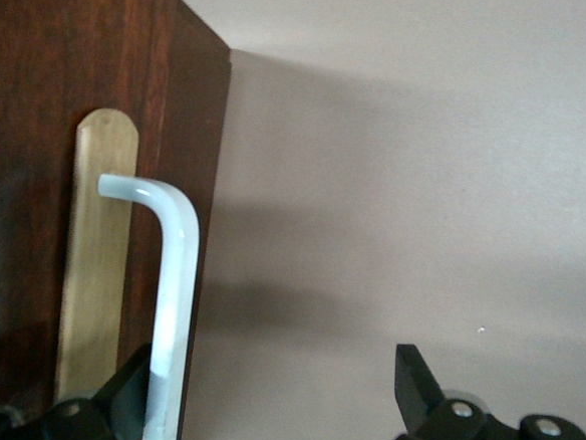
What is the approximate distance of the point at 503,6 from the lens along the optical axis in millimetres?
234

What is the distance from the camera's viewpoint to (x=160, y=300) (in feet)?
0.414

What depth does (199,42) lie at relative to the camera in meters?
0.220

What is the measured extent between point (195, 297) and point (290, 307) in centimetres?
6.9

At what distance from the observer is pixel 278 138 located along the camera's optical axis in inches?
10.62

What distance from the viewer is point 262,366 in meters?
0.284

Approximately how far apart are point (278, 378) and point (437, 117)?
0.694ft

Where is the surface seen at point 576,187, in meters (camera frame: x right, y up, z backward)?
(0.175, 0.020, -0.232)

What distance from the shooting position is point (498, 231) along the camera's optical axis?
0.798 ft

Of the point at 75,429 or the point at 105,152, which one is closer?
the point at 75,429

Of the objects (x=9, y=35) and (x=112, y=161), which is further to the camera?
(x=112, y=161)

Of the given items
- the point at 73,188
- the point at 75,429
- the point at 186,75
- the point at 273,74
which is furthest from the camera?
the point at 273,74

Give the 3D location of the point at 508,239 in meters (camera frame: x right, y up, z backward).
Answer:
(0.137, -0.012, -0.242)

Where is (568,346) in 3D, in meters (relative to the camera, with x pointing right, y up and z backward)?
(0.174, -0.080, -0.239)

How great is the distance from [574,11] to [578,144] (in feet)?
0.259

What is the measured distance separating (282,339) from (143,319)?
4.76 inches

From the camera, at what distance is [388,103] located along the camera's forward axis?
253mm

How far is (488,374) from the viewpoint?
250 millimetres

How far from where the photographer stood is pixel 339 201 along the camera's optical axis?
264mm

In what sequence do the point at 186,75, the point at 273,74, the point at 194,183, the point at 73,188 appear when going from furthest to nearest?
1. the point at 273,74
2. the point at 194,183
3. the point at 186,75
4. the point at 73,188

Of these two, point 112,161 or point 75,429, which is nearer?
point 75,429

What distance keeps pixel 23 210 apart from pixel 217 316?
18.6cm

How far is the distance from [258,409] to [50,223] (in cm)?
21.7
